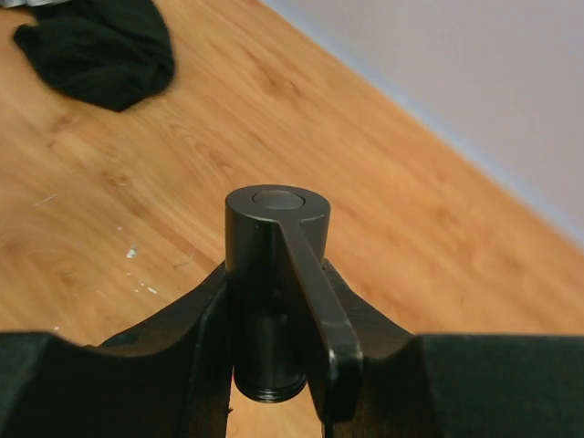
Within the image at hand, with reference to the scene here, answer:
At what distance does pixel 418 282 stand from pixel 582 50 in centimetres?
36.7

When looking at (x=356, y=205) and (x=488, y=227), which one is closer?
(x=356, y=205)

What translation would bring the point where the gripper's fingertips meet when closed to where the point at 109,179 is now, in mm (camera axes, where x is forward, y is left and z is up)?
(243, 177, 58)

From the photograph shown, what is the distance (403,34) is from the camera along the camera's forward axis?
1.955ft

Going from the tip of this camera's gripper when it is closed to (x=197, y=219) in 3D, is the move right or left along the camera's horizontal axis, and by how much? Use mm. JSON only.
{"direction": "left", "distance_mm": 93}

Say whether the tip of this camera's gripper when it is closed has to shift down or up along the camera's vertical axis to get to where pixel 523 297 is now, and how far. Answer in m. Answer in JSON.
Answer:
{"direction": "down", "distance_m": 0.090}

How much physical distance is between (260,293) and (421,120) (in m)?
0.63

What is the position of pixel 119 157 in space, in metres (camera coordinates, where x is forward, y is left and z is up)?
(0.409, 0.179, 0.064)

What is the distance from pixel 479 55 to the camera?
0.56 metres

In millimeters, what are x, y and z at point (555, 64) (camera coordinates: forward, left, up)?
(518, -354, 208)

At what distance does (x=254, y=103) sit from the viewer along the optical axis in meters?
0.53

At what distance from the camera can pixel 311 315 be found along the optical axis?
7.1cm

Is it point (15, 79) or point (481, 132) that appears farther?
point (481, 132)

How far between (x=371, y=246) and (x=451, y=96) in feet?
1.00

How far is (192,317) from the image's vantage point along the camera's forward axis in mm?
89

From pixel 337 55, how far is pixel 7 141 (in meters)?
0.50

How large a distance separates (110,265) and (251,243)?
0.963ft

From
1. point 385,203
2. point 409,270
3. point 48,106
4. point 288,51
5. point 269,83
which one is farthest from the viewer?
point 288,51

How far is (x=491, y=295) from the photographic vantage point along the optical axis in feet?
1.69

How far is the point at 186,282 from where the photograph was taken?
369mm

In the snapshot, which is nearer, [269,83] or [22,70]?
[22,70]

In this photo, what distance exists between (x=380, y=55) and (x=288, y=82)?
0.17 meters

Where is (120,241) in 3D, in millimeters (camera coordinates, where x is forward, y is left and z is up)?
(365, 159, -21)

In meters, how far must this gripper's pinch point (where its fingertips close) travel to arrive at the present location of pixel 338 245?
0.32

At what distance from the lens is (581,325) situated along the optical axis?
557mm

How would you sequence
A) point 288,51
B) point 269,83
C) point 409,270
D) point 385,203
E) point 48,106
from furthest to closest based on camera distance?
point 288,51 > point 269,83 > point 385,203 > point 409,270 > point 48,106

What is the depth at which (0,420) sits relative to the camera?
3.0cm
